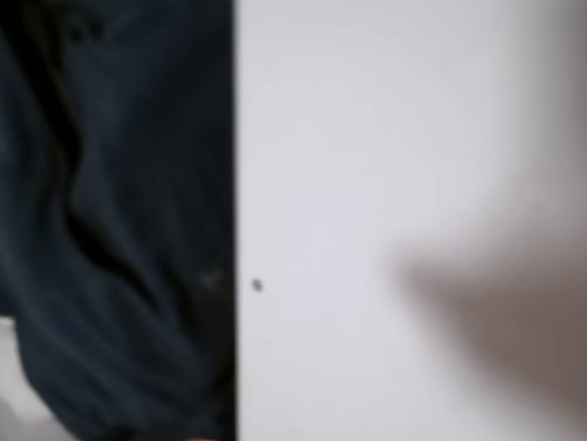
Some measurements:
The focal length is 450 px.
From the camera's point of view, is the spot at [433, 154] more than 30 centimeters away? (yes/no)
no

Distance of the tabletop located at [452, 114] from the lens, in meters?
Maybe 0.133 meters.

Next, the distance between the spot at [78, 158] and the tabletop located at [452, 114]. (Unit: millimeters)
Around 395 millimeters, point to point.

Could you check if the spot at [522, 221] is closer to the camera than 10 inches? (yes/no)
yes

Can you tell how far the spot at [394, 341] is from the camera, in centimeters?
Somewhere near 16.9 centimeters.

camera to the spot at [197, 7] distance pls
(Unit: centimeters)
Estimated at 31.9 centimeters.

